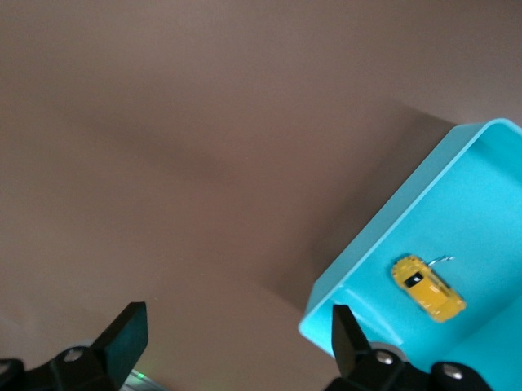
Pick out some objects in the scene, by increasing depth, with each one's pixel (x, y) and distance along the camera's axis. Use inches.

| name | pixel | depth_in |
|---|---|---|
| blue plastic bin | [463, 201] | 15.9 |
| yellow toy car | [413, 275] | 16.4 |

